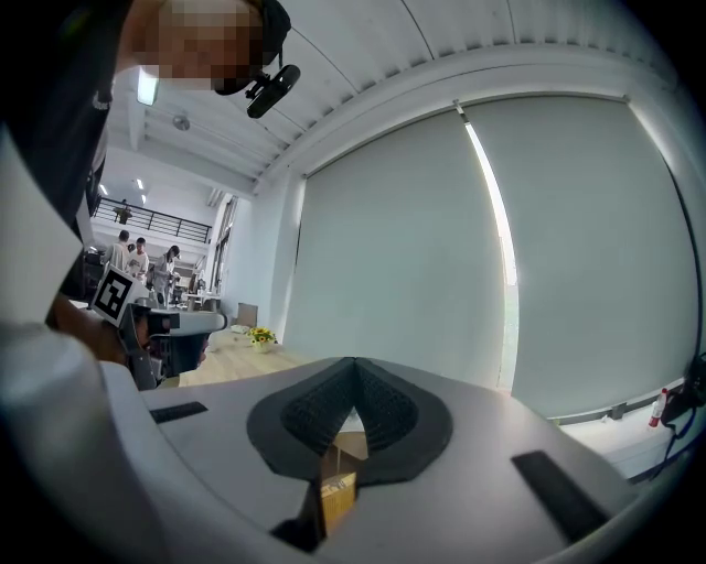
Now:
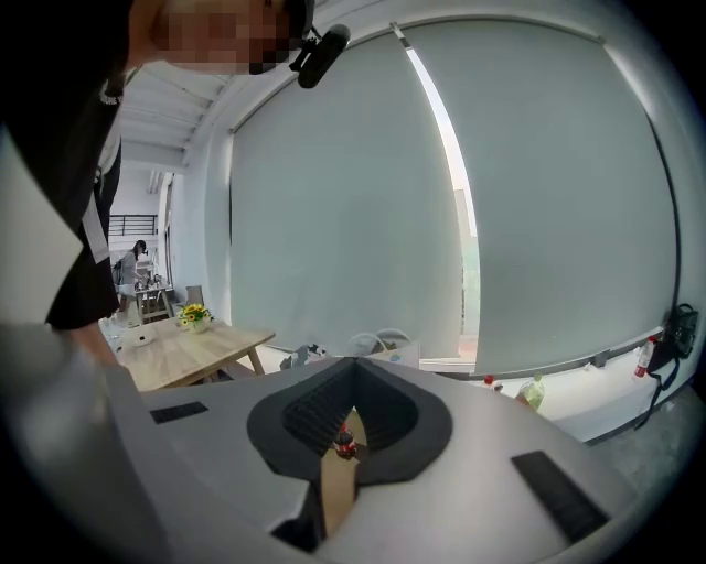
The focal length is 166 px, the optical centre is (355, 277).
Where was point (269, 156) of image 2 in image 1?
[340, 207]
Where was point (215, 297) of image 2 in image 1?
[274, 321]
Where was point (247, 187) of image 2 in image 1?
[316, 230]
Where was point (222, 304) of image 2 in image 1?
[278, 327]
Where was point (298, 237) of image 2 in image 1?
[365, 283]
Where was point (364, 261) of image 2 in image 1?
[423, 312]
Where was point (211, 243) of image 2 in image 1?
[278, 272]
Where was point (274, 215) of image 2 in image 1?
[343, 260]
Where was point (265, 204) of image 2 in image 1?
[334, 248]
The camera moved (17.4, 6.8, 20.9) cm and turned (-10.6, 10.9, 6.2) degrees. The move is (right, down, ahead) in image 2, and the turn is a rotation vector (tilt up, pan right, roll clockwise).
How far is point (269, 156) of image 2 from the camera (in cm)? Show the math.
In image 1: (340, 207)
Lens distortion: too large to triangulate
Depth by eye ≈ 100.4 cm
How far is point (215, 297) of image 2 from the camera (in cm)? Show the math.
In image 1: (274, 321)
Lens distortion: too large to triangulate
Depth by eye ≈ 118.5 cm
